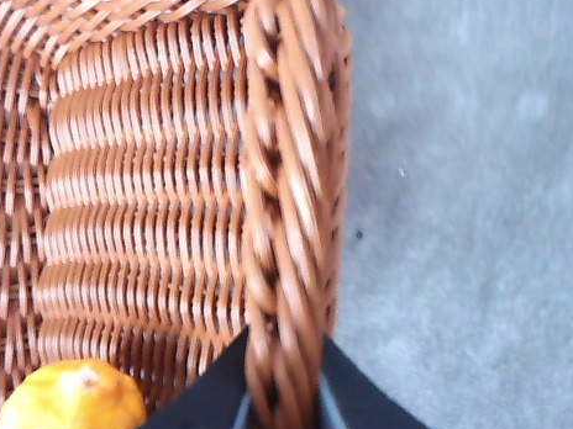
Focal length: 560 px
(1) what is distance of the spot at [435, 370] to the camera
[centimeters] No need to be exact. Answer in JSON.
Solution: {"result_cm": 22}
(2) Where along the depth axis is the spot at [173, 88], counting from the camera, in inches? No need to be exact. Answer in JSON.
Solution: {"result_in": 8}
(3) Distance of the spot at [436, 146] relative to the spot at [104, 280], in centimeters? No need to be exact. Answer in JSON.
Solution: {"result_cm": 14}
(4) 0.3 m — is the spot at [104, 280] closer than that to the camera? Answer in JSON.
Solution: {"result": true}
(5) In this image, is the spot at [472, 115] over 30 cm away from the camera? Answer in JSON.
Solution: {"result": false}
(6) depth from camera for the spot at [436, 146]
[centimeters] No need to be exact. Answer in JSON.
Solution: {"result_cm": 23}
